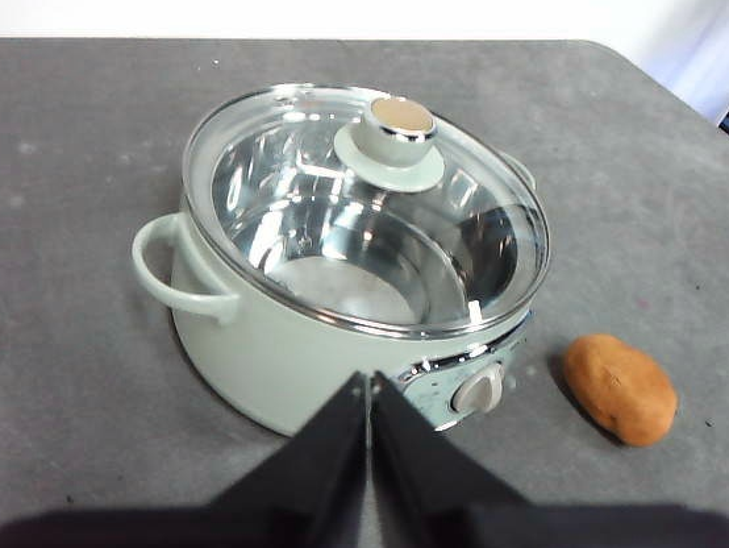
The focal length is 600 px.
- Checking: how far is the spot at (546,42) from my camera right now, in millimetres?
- The depth is 1017 mm.
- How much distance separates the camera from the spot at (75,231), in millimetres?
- Its depth is about 487 mm.
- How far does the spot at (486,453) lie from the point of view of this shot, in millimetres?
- That's 433 mm.
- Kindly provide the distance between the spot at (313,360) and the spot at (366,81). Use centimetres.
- That's roughly 54.3 cm.
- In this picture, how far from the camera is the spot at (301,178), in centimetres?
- It's roughly 46.4 cm from the lens.
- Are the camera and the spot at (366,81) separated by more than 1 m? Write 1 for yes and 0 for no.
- 0
